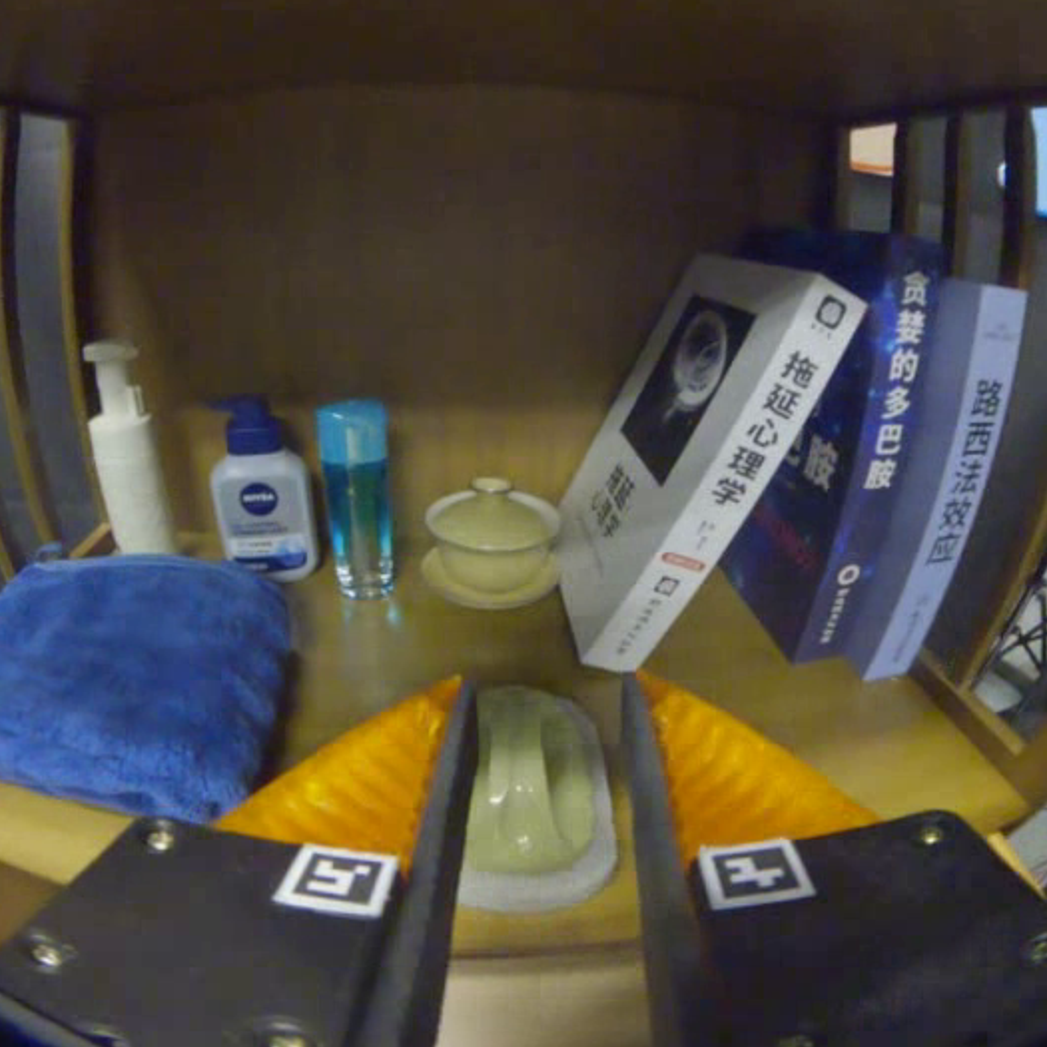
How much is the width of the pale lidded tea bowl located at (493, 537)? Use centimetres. approximately 7.1 cm
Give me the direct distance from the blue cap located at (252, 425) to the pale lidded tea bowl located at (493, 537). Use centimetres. approximately 16.3 cm
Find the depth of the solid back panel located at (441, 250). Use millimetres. approximately 404 mm
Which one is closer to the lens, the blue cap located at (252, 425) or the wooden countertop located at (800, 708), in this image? the wooden countertop
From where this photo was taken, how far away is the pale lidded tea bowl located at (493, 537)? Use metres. approximately 0.362 m
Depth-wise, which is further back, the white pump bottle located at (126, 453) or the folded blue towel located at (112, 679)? the white pump bottle
